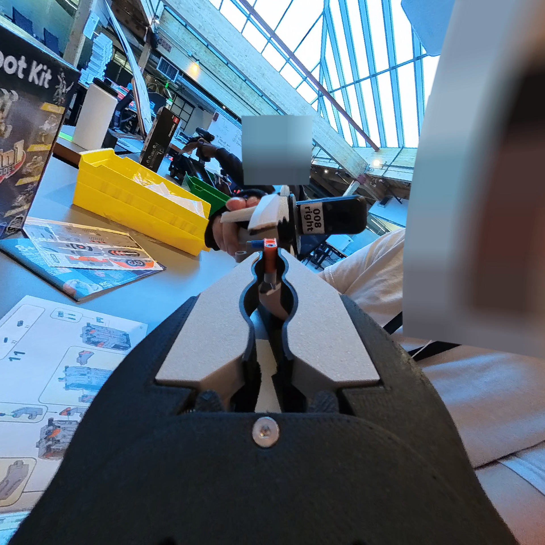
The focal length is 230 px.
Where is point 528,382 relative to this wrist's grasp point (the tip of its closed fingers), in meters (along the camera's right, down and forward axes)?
(0.281, 0.135, 0.098)

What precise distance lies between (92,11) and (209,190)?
664.1 centimetres

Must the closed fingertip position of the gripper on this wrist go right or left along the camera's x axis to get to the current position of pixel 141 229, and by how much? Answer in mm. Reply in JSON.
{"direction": "left", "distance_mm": 295}

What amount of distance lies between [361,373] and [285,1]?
7704mm

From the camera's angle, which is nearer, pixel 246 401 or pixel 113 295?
pixel 246 401

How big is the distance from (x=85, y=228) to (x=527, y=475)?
659 mm

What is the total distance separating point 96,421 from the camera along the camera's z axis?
56 mm

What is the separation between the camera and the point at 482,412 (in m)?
0.26

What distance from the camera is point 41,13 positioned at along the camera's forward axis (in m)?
4.22

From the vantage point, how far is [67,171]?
56.9 cm

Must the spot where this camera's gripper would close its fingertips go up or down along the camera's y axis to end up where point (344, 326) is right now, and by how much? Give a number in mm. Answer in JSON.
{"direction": "down", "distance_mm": 33}

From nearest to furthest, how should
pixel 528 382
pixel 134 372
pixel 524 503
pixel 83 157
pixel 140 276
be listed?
1. pixel 134 372
2. pixel 524 503
3. pixel 528 382
4. pixel 140 276
5. pixel 83 157

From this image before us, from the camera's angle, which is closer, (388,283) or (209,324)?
(209,324)

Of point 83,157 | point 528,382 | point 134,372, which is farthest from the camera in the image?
point 83,157

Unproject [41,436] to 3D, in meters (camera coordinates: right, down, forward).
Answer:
(-0.163, 0.116, 0.162)

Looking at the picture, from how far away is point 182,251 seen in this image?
567 mm

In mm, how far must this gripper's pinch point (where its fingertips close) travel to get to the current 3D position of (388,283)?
328

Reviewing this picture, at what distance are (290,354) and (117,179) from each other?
53.3 centimetres

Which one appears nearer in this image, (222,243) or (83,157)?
(222,243)

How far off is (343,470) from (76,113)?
17.684 feet

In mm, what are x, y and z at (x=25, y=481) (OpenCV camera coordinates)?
(-153, 130, 142)

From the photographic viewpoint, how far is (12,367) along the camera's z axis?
0.615 feet

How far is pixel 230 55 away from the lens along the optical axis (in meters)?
4.95

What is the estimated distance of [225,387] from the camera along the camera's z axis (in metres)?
0.07

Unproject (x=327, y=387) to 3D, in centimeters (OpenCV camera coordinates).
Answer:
(1.5, 3.2, 6.3)

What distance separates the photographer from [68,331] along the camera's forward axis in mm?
239

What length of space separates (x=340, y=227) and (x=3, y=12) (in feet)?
25.62
